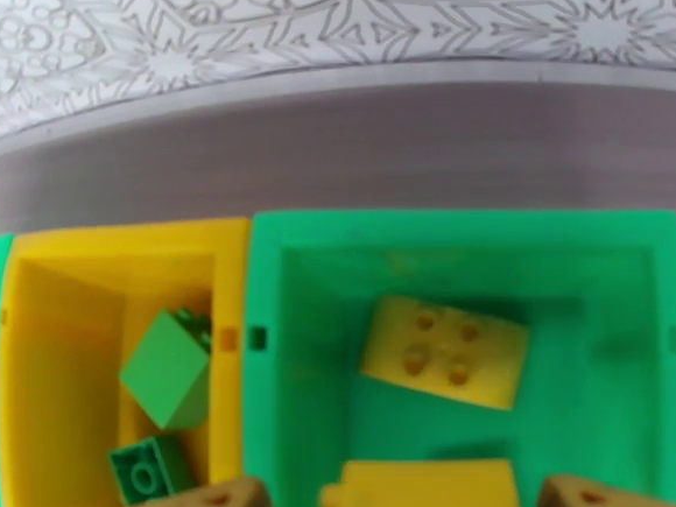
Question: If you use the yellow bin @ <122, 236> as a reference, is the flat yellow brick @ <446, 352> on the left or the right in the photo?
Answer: right

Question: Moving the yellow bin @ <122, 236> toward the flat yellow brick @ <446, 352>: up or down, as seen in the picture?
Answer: down

